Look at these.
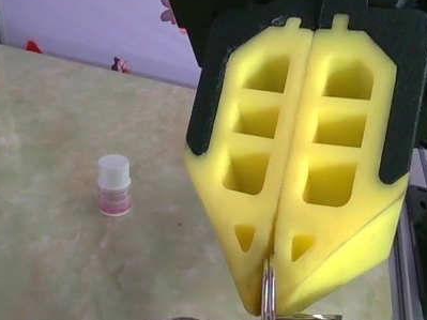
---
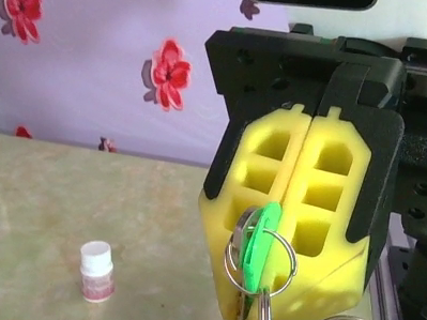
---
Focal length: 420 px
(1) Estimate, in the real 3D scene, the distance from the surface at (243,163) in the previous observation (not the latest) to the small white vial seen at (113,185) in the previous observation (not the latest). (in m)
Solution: 0.296 metres.
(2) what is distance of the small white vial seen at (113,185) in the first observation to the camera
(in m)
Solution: 0.379 metres.
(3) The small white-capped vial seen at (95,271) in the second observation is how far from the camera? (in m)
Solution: 0.380 metres.
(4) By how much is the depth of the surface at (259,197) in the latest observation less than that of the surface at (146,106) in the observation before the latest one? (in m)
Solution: 0.505 metres.
